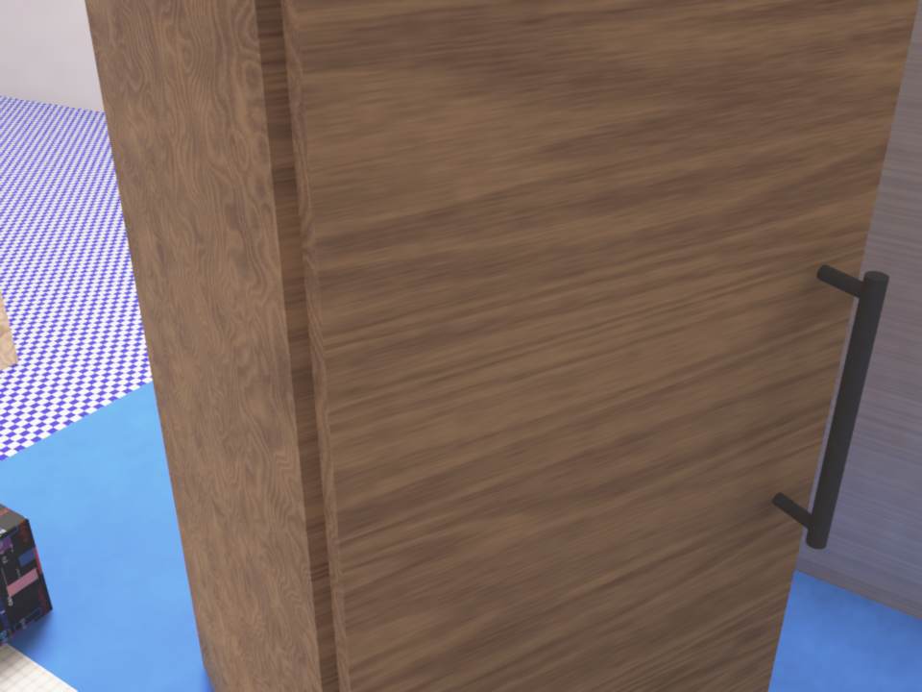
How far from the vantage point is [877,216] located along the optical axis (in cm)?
71.0

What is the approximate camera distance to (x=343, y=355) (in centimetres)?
35.5

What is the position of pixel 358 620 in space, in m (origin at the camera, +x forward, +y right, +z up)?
(0.418, -0.044, -0.118)

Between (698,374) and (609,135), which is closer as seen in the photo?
(609,135)

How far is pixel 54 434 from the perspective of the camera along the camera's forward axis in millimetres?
1063

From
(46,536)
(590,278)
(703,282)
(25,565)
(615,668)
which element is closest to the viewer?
(590,278)

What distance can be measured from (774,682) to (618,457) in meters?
0.407

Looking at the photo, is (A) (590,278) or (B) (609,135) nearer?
(B) (609,135)

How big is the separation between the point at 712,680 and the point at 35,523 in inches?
25.76

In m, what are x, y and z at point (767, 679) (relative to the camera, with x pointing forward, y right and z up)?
(0.637, 0.200, -0.217)

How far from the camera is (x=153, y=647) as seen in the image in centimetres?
79.6

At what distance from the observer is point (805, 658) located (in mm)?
786

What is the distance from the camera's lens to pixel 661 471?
1.583 feet

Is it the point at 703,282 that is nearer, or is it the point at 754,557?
the point at 703,282

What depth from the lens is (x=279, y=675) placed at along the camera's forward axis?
52.1 centimetres

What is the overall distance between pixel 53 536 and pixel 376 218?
0.713 metres

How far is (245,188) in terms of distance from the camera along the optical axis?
35.7 cm

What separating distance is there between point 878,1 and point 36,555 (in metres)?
0.726

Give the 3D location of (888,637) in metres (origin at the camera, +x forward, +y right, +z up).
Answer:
(0.806, 0.354, -0.241)

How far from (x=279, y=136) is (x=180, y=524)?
1.471ft

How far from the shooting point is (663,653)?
0.556 meters

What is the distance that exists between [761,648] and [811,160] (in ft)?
1.067

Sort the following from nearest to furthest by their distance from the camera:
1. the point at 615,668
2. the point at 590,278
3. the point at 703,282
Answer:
the point at 590,278
the point at 703,282
the point at 615,668
